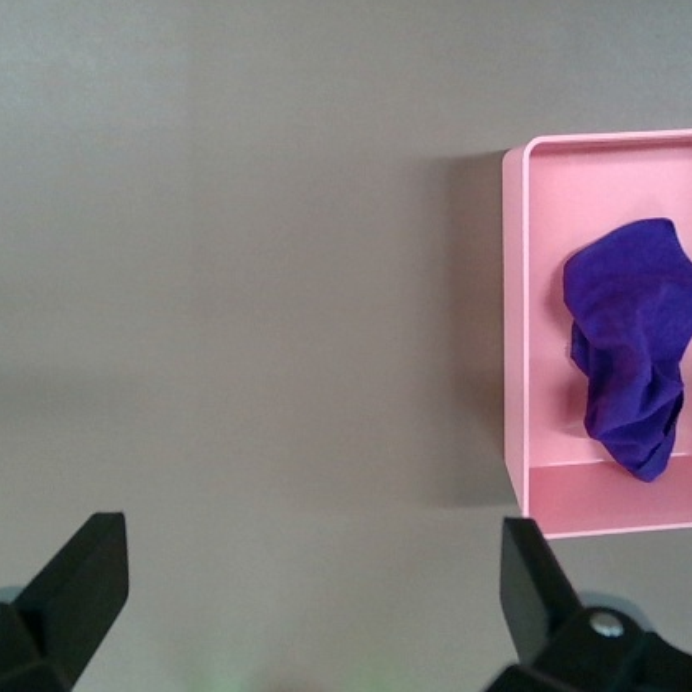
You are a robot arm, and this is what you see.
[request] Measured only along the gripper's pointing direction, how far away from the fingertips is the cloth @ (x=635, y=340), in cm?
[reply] 35.9 centimeters
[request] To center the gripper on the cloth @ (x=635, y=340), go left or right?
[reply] right
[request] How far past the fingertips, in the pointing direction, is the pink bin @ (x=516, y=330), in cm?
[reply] 36.0 centimeters
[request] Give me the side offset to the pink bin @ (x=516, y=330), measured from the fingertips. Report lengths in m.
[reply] right: 0.140 meters
